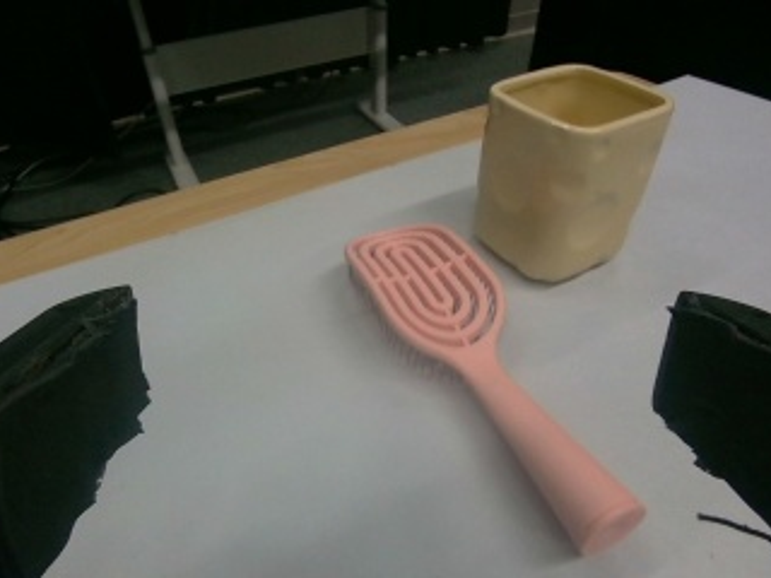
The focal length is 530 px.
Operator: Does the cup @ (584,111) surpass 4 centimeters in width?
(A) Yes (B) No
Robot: (A) Yes
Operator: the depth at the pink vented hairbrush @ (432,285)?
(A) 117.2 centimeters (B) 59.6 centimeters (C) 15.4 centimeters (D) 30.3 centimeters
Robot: (D) 30.3 centimeters
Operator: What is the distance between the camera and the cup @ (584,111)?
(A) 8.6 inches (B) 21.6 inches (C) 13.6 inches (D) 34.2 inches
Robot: (C) 13.6 inches
